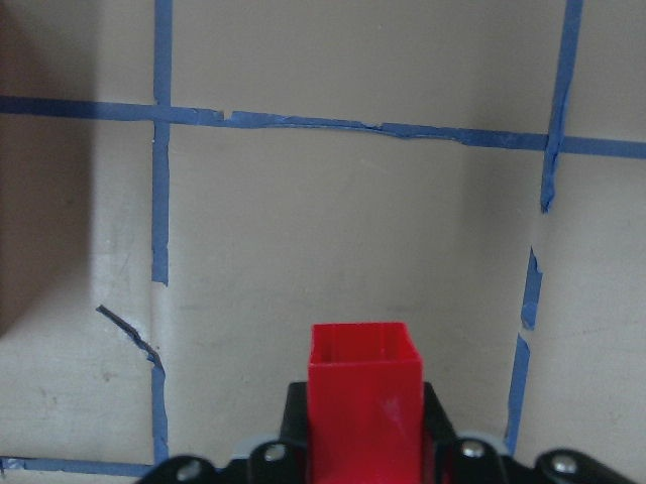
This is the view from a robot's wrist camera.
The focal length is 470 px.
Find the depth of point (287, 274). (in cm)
29.8
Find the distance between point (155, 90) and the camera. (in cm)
27.6
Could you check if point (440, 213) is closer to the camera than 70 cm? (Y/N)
Y
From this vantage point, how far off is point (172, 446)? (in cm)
32.1
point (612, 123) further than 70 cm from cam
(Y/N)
N
